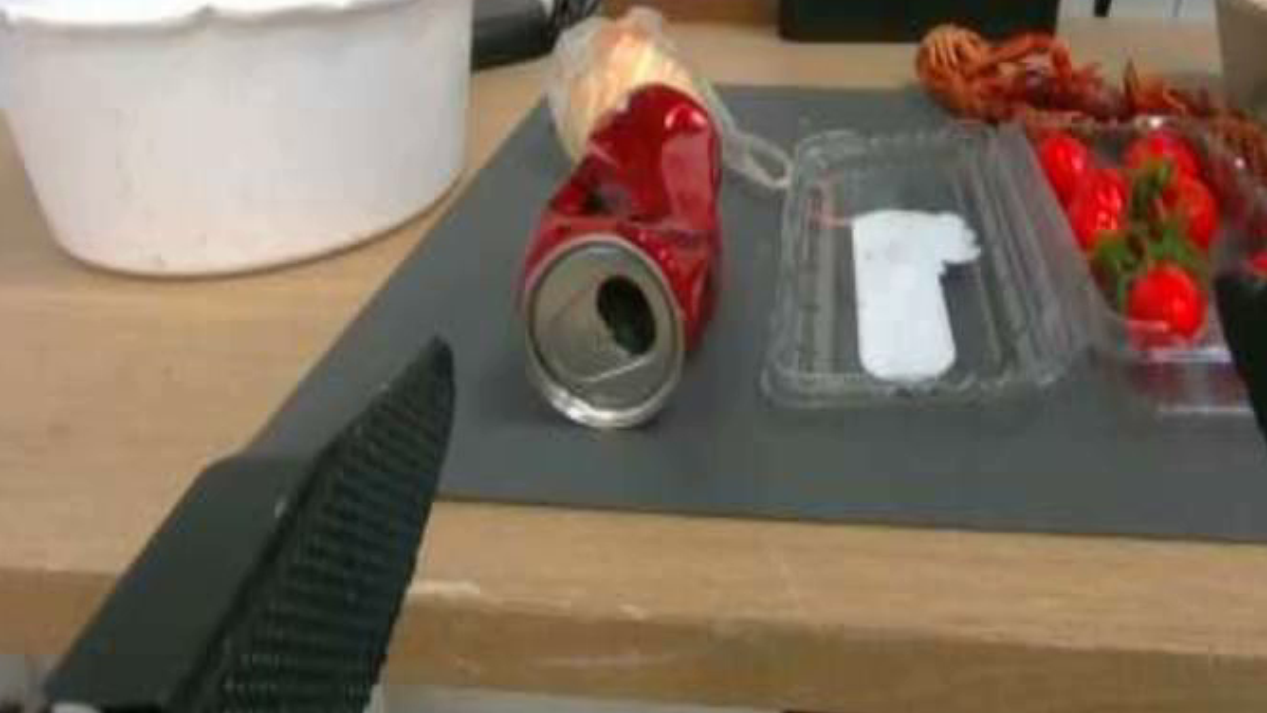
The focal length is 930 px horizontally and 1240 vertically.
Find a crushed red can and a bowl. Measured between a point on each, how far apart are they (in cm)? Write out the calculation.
Crushed red can: pixel (623, 260), depth ≈ 28.7 cm
Bowl: pixel (232, 90), depth ≈ 37.2 cm
Gap in the image plane ≈ 17.7 cm
Depth gap = 37.2 − 28.7 = 8.5 cm
Straight-line distance = √(gap in the image plane² + depth gap²) = √(17.7² + 8.5²) = 19.6 cm
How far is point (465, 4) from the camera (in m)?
0.451
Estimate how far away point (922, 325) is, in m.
0.356
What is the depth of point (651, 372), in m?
0.302
